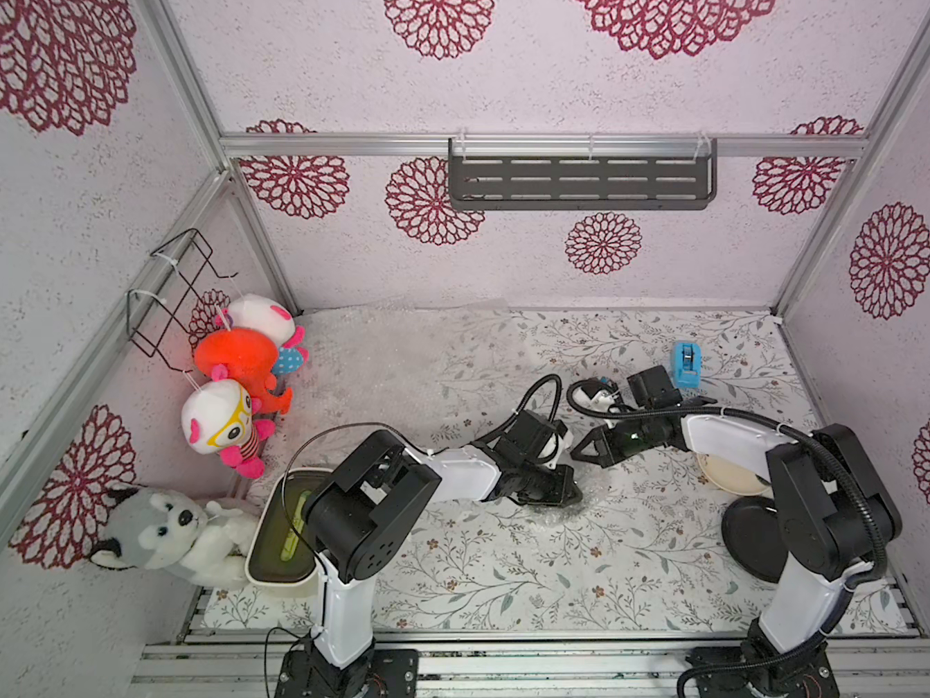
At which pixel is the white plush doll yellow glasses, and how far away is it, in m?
(217, 416), 0.814 m
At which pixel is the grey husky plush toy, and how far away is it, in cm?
(207, 544), 77.2 cm
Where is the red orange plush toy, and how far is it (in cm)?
(244, 356), 91.2 cm
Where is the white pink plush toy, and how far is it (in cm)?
(264, 315), 96.1 cm
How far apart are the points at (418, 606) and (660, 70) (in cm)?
96.7
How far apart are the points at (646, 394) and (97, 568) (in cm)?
79.7
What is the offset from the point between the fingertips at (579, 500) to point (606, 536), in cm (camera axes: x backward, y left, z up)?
2.5, -4.4, -5.5
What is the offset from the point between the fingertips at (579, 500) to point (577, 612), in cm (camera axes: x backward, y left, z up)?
10.3, 1.7, -14.9
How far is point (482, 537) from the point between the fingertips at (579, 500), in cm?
18.4
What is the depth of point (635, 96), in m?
0.90
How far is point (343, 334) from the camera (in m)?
1.20
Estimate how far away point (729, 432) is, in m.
0.62
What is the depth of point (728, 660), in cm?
76.5
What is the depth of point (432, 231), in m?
1.11
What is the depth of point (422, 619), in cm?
81.2
